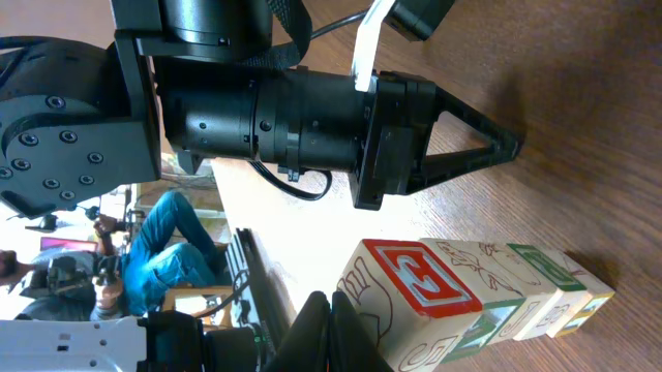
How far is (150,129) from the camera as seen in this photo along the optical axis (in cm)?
16.0

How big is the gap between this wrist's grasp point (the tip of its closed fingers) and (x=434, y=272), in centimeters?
3.6

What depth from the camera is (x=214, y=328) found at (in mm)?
404

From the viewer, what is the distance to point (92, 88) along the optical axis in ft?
0.493

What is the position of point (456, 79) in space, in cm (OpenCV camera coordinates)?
(9.8, -8.1, 25.4)

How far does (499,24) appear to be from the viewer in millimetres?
231

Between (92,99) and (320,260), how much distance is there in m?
0.275

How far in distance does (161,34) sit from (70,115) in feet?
0.173

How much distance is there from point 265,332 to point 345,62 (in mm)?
334

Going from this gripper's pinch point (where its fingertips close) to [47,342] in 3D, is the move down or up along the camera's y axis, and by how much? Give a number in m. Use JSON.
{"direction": "down", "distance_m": 0.096}

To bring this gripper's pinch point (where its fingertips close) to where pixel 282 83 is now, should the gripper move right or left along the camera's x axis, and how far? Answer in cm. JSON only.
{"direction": "left", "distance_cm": 2.4}

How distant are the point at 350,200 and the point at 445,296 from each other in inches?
9.74

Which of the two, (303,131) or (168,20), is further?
(303,131)

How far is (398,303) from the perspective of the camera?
89 mm

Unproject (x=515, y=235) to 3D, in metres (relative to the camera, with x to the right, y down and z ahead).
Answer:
(0.116, 0.031, 0.206)

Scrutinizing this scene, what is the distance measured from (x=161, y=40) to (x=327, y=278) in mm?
277

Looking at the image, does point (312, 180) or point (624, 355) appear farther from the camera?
point (312, 180)

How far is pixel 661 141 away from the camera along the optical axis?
15.7cm

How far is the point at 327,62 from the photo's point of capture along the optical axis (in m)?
0.410

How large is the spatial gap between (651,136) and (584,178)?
0.106 feet

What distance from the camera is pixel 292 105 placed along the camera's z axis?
0.576ft

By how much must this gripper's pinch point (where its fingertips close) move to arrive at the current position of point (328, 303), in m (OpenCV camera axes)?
(0.000, -0.005, -0.010)

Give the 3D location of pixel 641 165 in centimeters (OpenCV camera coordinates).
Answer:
(15.2, -0.9, 16.1)

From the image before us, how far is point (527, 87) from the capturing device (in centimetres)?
21.1

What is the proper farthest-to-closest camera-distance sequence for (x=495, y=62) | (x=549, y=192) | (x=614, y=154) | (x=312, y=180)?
1. (x=312, y=180)
2. (x=495, y=62)
3. (x=549, y=192)
4. (x=614, y=154)

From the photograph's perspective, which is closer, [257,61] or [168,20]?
[168,20]

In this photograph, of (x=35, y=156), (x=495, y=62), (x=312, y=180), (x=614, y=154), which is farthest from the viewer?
(x=312, y=180)
